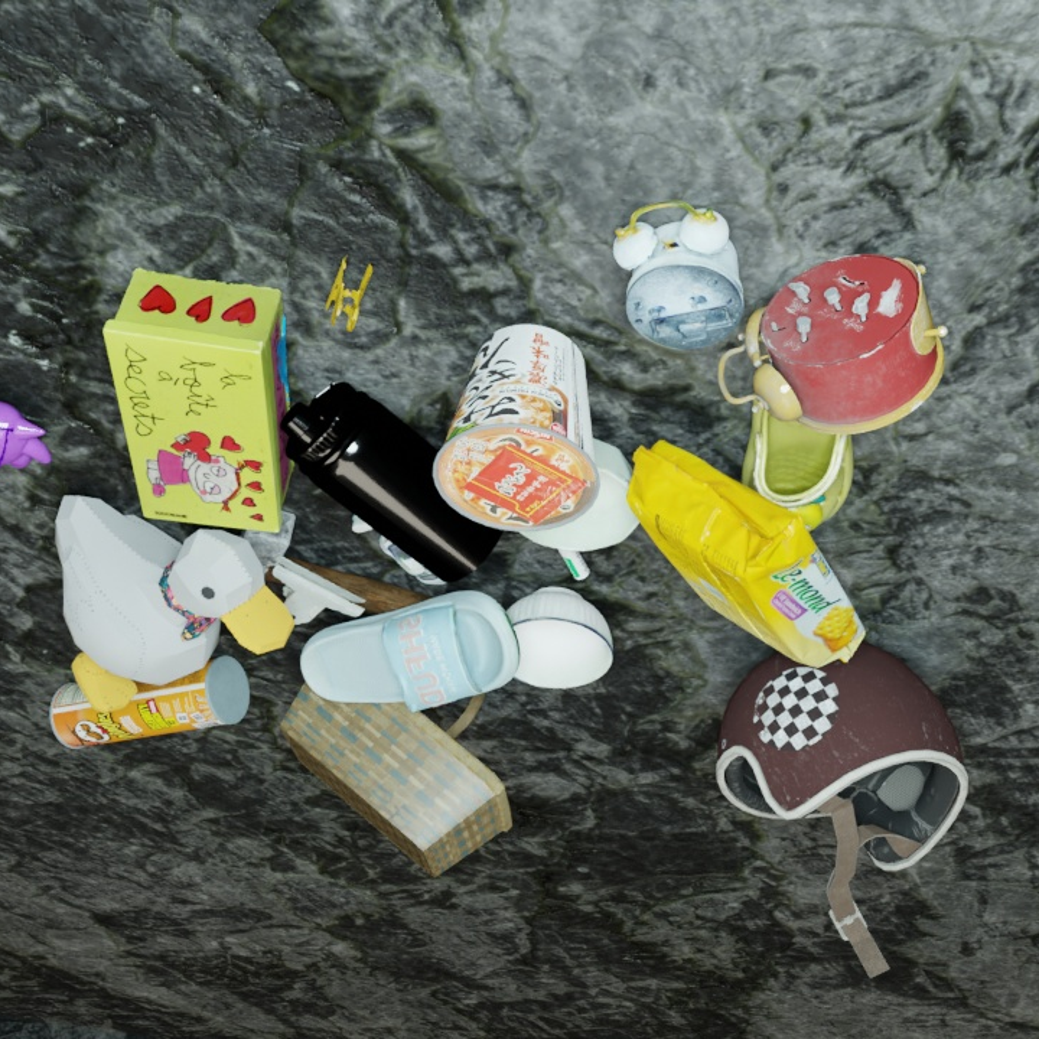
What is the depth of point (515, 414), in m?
0.95
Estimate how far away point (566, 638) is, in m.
1.27
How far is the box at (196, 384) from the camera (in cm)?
106.3
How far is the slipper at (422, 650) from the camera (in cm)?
126.7
